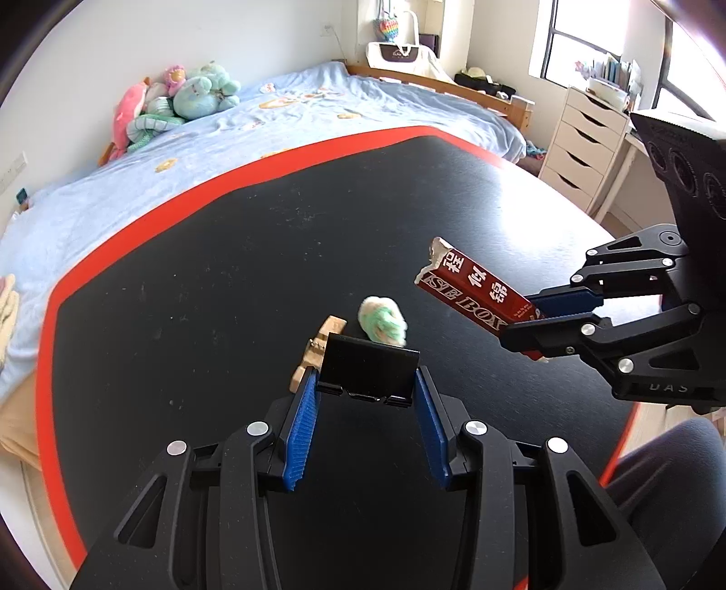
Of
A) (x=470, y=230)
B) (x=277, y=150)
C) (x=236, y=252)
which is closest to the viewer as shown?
(x=236, y=252)

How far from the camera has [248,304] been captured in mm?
199

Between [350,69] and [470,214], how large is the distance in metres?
1.428

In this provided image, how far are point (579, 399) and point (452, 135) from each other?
1.567 ft

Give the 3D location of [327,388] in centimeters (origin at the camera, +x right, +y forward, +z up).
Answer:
(-1.6, 11.1, -3.3)

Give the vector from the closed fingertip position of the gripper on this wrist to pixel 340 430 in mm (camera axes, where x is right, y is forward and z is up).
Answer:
(-15, 20, -36)

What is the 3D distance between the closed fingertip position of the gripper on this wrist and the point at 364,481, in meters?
0.061

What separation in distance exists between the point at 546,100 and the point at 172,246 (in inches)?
88.52

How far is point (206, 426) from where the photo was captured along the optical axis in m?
0.144

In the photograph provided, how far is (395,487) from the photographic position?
131 millimetres

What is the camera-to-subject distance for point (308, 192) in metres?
0.289

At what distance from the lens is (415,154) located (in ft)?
1.172

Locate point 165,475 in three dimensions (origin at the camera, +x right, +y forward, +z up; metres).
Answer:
(-0.054, 0.050, -0.045)

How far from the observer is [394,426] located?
0.500ft

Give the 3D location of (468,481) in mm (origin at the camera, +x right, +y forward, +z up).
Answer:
(28, 63, -48)

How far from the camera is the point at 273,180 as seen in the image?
0.307m

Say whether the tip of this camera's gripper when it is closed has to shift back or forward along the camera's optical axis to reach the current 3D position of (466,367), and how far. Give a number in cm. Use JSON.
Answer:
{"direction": "forward", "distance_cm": 4.4}

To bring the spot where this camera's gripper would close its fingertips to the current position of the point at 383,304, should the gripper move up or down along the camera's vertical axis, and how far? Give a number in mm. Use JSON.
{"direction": "up", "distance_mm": 37}

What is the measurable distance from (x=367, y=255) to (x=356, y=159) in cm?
19.3

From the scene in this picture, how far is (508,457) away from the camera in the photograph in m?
0.061

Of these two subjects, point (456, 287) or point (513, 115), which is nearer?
point (456, 287)

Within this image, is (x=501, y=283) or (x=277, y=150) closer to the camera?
(x=501, y=283)

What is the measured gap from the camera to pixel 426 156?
0.356 metres

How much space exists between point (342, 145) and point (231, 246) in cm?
24.7

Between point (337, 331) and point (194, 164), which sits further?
point (194, 164)

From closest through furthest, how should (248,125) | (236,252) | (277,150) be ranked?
(236,252) < (277,150) < (248,125)

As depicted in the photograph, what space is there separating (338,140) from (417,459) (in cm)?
43.8
